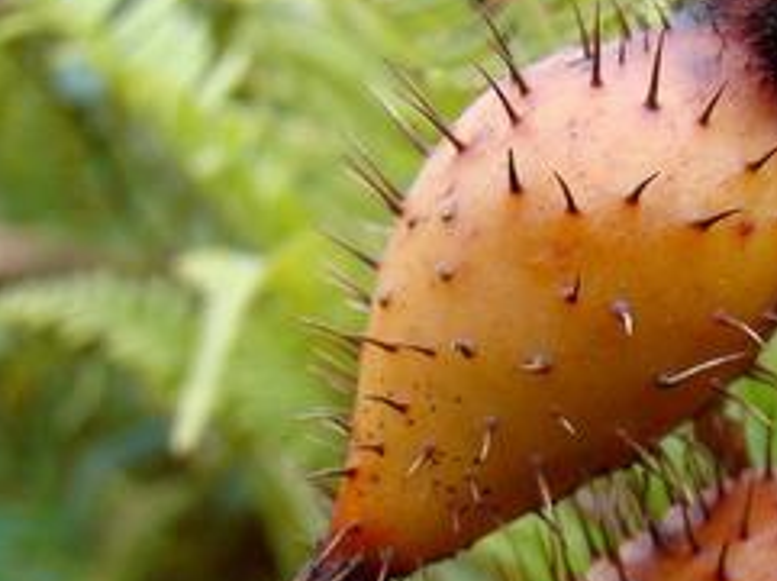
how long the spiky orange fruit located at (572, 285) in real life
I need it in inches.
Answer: about 1.2in
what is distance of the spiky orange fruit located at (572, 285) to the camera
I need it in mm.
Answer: about 136mm
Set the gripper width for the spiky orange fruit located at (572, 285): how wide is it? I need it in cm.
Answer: about 1.7cm
